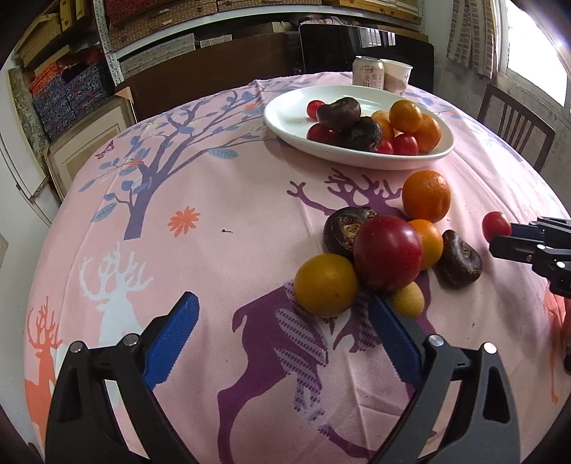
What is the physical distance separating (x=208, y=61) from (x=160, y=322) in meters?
1.122

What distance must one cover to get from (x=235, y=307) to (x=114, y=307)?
0.109m

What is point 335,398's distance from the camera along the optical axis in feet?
0.312

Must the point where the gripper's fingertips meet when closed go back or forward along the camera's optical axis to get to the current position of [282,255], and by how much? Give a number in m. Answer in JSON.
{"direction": "forward", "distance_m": 0.025}

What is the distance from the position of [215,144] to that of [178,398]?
0.932 feet

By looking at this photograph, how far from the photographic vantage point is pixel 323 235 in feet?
0.494

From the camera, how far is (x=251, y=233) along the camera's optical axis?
17.0 cm

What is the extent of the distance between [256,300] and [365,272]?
0.236ft

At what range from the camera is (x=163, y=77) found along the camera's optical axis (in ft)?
2.372

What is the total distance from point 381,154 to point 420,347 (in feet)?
0.501

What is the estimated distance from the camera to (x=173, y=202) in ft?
0.668

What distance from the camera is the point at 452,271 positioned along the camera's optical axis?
115mm

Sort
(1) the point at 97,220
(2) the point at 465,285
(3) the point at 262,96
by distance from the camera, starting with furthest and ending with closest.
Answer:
(3) the point at 262,96
(1) the point at 97,220
(2) the point at 465,285

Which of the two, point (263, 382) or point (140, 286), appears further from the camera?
point (140, 286)

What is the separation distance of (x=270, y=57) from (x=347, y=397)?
3.957 ft

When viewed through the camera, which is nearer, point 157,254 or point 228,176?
point 157,254

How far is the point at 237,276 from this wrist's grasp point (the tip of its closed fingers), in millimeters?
37

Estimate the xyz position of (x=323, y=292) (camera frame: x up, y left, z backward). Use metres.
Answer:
(-0.029, -0.020, -0.106)

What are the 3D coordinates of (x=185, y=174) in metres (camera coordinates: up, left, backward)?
(0.072, 0.114, -0.233)

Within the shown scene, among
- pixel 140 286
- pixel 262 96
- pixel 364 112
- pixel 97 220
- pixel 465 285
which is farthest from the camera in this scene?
pixel 262 96

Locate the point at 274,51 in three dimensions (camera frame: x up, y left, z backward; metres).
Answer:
(0.902, 0.041, -0.798)

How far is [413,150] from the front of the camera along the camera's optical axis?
0.605ft

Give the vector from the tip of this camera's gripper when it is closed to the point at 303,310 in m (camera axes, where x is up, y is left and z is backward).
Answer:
(-0.012, -0.014, -0.001)

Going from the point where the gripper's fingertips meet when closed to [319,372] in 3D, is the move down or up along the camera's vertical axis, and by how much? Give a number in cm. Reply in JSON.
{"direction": "down", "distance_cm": 4.4}

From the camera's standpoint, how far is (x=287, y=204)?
0.605ft

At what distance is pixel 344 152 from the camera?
17.3cm

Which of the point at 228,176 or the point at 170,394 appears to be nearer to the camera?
the point at 170,394
